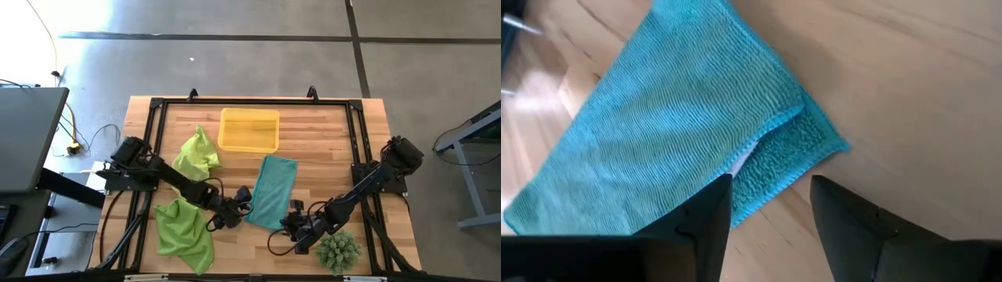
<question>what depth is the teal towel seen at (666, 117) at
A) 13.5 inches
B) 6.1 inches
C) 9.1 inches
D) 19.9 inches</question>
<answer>B</answer>
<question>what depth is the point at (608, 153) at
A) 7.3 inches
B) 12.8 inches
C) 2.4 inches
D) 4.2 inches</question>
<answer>A</answer>
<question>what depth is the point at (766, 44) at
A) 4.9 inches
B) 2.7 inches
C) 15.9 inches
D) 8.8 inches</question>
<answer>A</answer>
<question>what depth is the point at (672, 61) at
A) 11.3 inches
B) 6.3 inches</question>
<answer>B</answer>
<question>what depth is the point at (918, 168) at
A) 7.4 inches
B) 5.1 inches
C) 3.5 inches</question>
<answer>C</answer>
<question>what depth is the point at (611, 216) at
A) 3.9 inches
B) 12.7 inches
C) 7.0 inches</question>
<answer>C</answer>
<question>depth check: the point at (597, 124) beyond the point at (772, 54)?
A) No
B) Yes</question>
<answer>B</answer>
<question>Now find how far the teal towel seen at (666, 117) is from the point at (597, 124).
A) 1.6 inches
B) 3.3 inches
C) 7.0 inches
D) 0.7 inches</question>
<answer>B</answer>
